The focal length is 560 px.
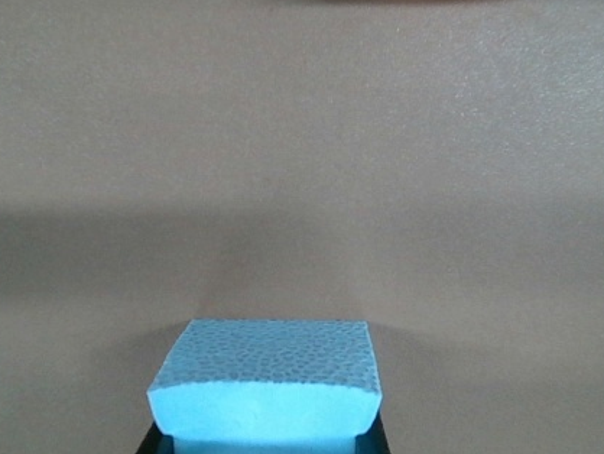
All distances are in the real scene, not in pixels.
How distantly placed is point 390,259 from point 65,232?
11.1 cm

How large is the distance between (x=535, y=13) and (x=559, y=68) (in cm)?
1.9

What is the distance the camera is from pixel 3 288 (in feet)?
0.637

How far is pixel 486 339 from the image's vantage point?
0.630 feet

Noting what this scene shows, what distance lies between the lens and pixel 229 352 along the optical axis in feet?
0.495

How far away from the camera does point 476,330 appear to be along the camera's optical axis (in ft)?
0.630

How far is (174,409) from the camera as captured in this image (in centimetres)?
13.2

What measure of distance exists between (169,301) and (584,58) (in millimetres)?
160

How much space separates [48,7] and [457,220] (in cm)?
15.2

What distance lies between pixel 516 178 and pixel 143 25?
133mm

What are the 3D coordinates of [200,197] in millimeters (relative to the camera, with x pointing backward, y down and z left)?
(-189, -10, 34)

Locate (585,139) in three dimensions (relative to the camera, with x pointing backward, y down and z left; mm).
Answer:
(-184, -29, -94)

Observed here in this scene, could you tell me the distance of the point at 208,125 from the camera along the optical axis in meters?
0.186

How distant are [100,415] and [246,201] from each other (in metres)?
0.093

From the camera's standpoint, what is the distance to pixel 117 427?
19.9 centimetres

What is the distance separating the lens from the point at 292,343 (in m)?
0.162

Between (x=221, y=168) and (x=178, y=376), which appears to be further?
(x=221, y=168)

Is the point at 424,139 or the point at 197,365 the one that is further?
the point at 424,139

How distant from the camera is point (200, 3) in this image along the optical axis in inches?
7.13

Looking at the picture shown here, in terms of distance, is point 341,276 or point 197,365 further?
point 341,276

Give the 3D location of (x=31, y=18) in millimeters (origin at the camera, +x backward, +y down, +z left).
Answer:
(-183, -69, 89)
